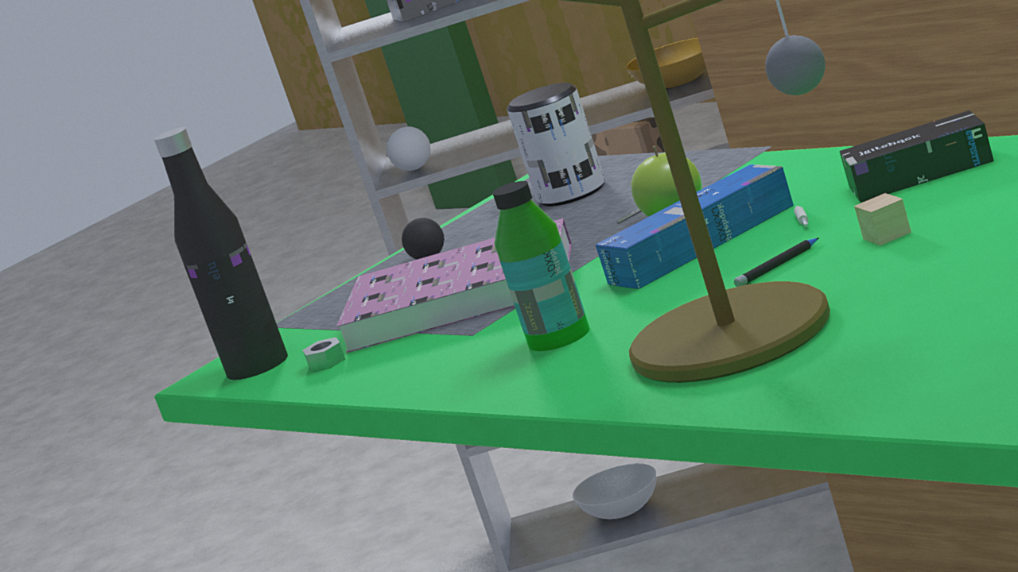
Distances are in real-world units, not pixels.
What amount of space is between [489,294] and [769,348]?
38.2cm

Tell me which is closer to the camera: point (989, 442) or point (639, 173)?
point (989, 442)

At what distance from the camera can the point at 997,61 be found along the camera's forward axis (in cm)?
217.8

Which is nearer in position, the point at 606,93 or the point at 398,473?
the point at 606,93

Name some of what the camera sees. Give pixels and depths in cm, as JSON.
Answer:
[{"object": "nut", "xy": [324, 354], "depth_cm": 179.1}, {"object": "pen", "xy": [774, 262], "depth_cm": 166.9}]

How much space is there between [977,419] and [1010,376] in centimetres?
6.2

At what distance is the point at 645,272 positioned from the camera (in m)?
1.735

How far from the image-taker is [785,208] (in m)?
1.812

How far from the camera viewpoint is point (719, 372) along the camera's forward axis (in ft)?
4.854

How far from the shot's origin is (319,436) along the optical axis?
4136mm

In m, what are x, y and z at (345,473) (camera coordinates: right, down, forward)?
(-0.314, 0.360, 3.894)

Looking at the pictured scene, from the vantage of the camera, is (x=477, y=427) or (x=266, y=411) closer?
(x=477, y=427)

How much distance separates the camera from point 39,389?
512.2cm

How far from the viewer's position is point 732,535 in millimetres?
3123

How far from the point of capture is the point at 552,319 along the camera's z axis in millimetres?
1648

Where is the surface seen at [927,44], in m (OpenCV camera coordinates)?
(0.461, -0.267, 2.228)

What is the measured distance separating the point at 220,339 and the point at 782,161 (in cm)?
56.7

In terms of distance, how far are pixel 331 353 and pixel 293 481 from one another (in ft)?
7.162
